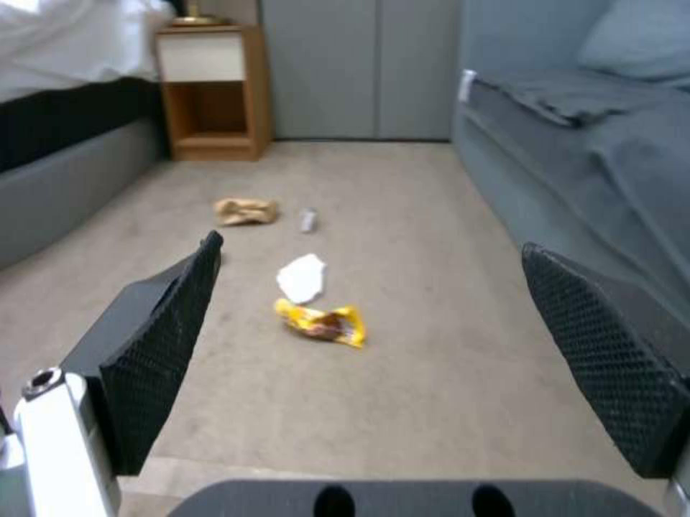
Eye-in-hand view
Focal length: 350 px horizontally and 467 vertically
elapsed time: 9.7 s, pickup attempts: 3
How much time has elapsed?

The elapsed time is 9.7 s.

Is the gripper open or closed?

It's open.

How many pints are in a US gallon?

Eight pints.

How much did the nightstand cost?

Can't tell from the photo.

Which one is less deep in the scene, the spot @ (307, 220) or the white tissue @ (302, 277)? Answer in a sentence.

The white tissue sits closer.

What's the depth of the yellow wrapper @ (320, 324) in this frame, in cm? Answer in a sentence.

I'd say 70.2 centimeters.

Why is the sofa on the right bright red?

The sofa on the right is actually blue-grey, not red.

